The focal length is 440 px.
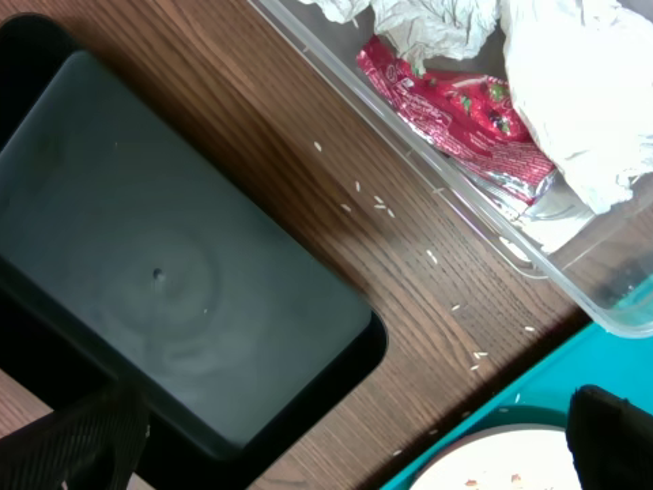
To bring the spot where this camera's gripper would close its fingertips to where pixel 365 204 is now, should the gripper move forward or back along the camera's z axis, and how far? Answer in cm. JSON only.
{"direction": "forward", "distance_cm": 18.4}

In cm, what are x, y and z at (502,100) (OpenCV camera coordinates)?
(9.7, -7.9, 23.5)

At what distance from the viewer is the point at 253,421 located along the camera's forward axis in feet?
1.045

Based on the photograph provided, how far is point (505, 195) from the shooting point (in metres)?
0.244

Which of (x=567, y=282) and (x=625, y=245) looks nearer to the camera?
(x=567, y=282)

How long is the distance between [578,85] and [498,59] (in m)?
0.046

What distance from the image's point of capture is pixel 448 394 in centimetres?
29.9

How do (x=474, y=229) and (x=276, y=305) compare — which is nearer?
(x=474, y=229)

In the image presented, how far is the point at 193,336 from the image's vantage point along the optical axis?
1.015 ft

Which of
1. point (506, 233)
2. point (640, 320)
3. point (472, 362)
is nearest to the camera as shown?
point (640, 320)

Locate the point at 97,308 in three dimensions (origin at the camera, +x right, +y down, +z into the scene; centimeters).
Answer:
(-15.6, 4.3, 31.3)

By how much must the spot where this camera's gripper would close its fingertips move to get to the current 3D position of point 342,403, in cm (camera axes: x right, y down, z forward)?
(0.5, 7.8, 21.6)

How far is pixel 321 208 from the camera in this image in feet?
0.927

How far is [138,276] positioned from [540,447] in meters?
0.295

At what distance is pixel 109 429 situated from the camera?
0.085 metres

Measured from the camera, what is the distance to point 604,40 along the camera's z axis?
0.218 meters

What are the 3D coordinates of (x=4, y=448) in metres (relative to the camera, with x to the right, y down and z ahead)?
(-0.046, 0.029, 0.066)

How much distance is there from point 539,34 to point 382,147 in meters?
0.102

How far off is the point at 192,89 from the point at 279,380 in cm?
19.8

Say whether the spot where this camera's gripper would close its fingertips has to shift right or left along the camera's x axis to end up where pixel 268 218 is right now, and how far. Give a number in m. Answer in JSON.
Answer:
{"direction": "left", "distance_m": 0.042}

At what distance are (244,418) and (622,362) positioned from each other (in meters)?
0.262

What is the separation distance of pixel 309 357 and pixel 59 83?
0.767 feet

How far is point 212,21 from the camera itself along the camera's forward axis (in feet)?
0.874

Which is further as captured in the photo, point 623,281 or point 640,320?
point 623,281

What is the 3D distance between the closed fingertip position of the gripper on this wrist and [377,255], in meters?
0.194

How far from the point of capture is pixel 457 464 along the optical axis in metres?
0.299

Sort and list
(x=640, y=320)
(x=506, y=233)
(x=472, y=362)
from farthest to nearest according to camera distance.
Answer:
(x=472, y=362)
(x=506, y=233)
(x=640, y=320)
